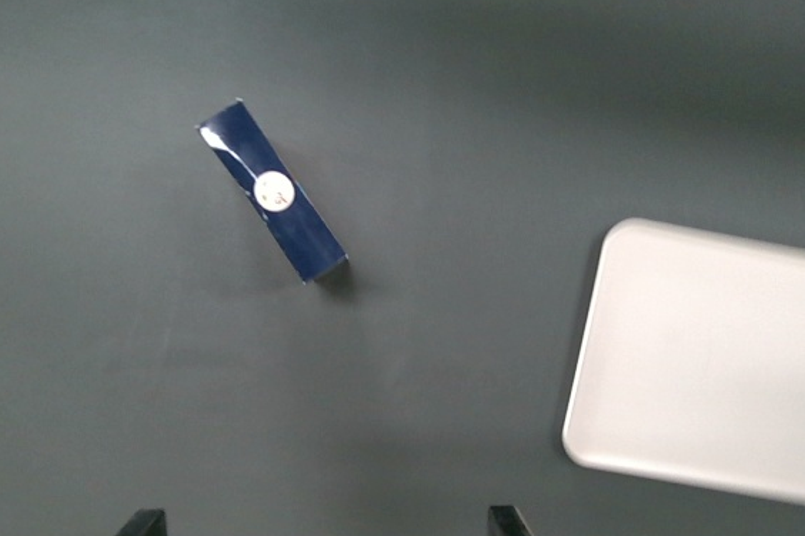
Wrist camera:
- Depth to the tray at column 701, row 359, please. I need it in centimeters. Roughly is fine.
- Roughly 61 centimeters.
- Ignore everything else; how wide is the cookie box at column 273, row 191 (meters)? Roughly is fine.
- I'd say 0.04 meters.
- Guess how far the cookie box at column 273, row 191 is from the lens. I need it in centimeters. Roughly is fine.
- 46 centimeters or so.
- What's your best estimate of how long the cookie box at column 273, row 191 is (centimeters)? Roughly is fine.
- I'd say 16 centimeters.
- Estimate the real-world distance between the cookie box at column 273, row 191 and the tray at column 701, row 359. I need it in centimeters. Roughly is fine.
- About 49 centimeters, straight-line.
